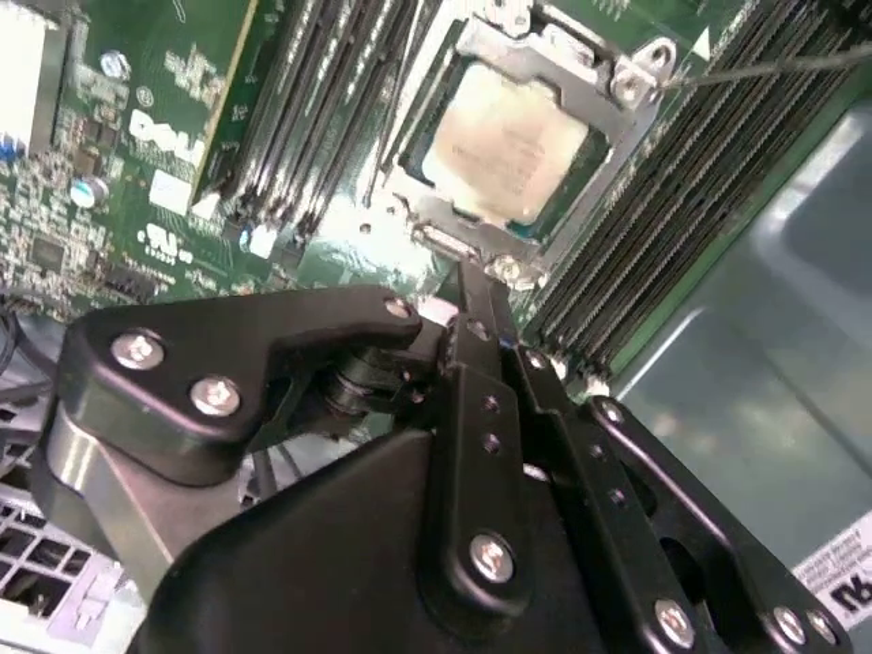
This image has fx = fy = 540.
Looking at this photo, what's the depth of the chip at column 504, row 149 (centimetres)? Return JSON.
Answer:
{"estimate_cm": 17.3}
need width of the chip at column 504, row 149
(in centimetres) Return JSON.
Answer:
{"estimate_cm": 4.4}
